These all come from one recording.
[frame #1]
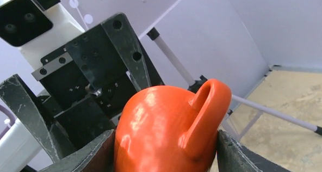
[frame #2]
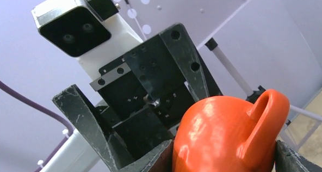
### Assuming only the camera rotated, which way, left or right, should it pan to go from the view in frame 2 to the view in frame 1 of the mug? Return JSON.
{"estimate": "right"}

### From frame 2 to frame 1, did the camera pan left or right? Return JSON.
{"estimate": "right"}

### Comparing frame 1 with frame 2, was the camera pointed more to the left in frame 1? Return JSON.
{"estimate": "no"}

